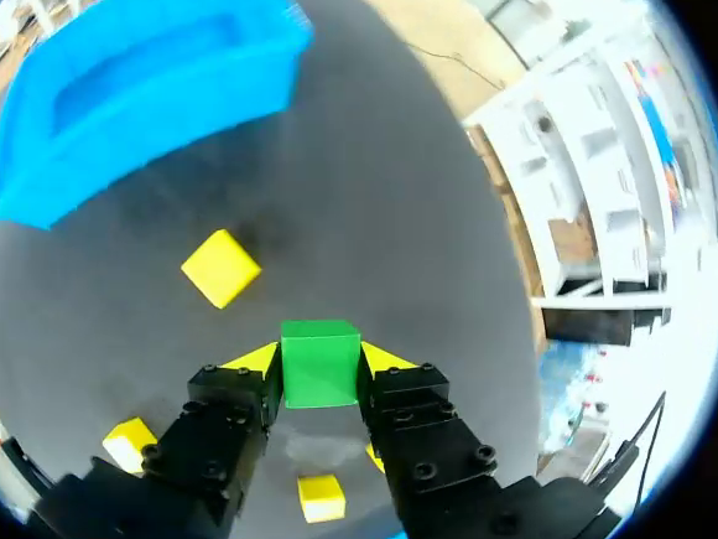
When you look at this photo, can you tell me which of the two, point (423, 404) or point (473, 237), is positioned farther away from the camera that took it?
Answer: point (473, 237)
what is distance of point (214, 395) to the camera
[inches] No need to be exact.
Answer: 3
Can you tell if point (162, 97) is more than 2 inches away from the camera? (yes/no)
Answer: yes
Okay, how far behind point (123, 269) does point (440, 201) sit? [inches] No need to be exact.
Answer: 3
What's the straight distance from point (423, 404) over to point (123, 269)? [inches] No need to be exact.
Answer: 7
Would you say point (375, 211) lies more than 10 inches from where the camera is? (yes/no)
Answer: no
